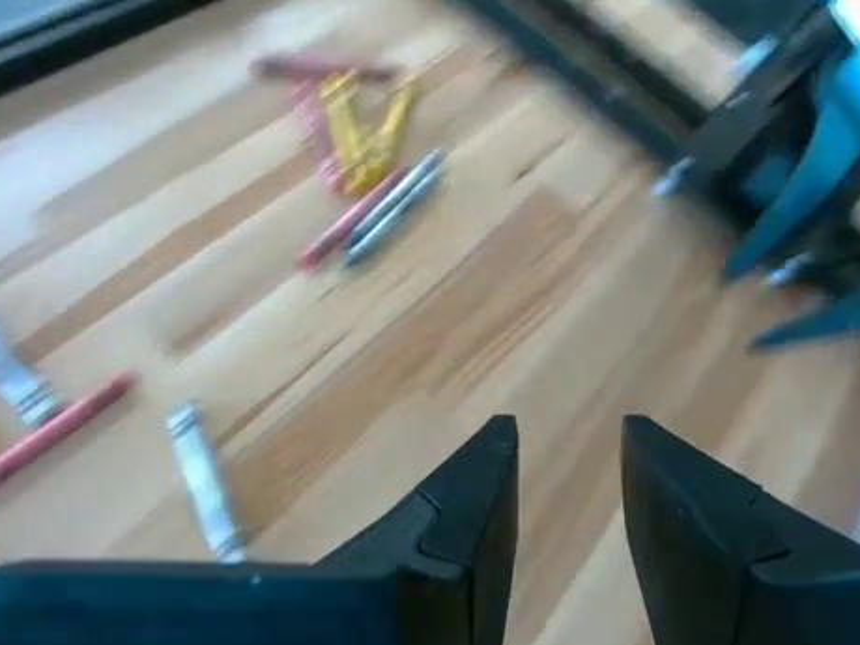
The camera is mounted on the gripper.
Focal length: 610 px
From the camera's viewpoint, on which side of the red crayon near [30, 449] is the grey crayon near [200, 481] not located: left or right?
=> left
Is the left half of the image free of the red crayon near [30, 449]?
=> no
